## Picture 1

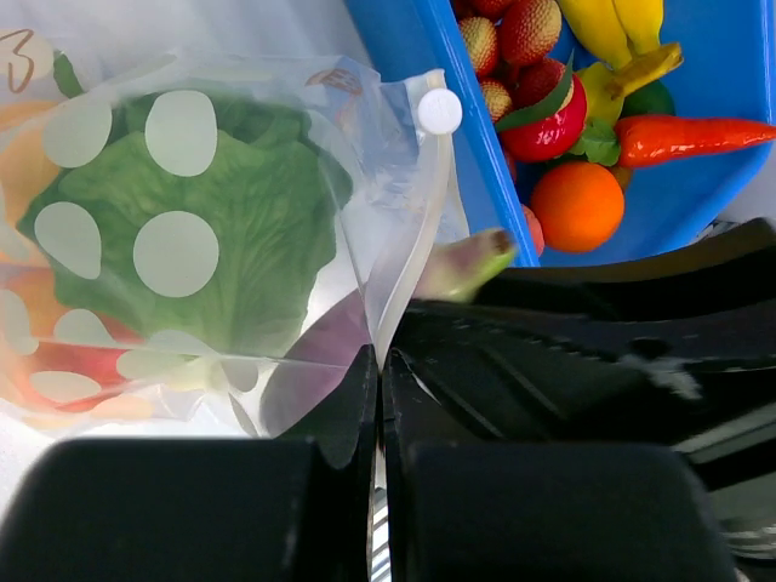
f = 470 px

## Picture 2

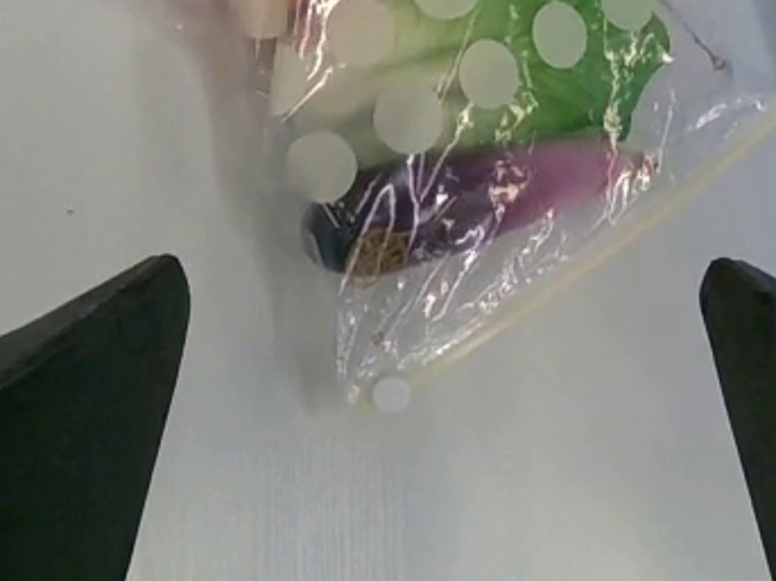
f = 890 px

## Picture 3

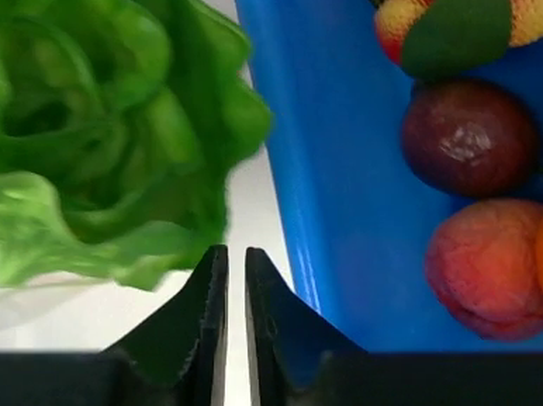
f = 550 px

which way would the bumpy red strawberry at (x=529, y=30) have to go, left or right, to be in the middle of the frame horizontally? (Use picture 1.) left
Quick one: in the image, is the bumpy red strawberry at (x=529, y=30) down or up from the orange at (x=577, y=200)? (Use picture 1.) up
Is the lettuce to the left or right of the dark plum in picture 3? left
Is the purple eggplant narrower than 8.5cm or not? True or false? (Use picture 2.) true
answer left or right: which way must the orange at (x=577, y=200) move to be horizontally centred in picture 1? left
